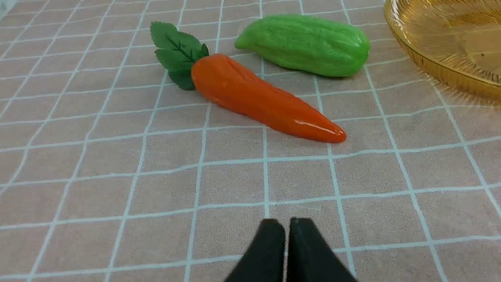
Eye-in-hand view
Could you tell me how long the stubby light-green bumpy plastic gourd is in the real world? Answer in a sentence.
It measures roughly 120 mm.
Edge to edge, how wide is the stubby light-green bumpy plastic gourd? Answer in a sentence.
I'd put it at 47 mm.
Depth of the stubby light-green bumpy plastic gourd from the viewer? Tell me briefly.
About 358 mm.
